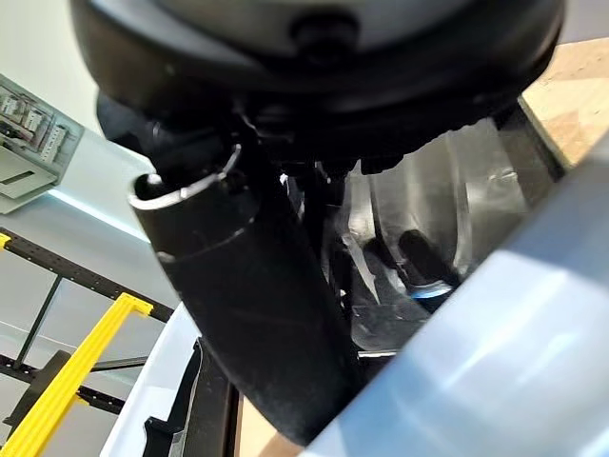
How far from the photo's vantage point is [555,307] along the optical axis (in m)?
0.051

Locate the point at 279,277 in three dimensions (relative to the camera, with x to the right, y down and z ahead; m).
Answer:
(-0.005, 0.008, 0.060)

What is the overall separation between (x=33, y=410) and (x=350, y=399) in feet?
2.437

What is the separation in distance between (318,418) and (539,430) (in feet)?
0.151

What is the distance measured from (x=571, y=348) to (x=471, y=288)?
1.9cm

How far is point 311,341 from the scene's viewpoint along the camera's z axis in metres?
0.067

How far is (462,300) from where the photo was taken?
63 millimetres

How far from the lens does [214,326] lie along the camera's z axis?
0.062 metres

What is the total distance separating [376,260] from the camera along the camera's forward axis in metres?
0.140

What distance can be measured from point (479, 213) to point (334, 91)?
0.138m

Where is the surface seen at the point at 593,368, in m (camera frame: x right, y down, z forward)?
(0.049, 0.022, 0.047)

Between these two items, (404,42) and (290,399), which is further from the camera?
(290,399)

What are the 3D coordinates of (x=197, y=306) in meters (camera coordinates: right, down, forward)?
(-0.022, 0.014, 0.061)

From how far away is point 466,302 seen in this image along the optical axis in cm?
6.3

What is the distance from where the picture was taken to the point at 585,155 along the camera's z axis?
0.059 meters

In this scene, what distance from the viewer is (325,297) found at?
0.228ft

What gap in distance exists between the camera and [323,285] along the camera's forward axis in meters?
0.069

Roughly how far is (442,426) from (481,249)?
0.109 metres

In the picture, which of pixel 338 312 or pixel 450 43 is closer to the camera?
pixel 450 43
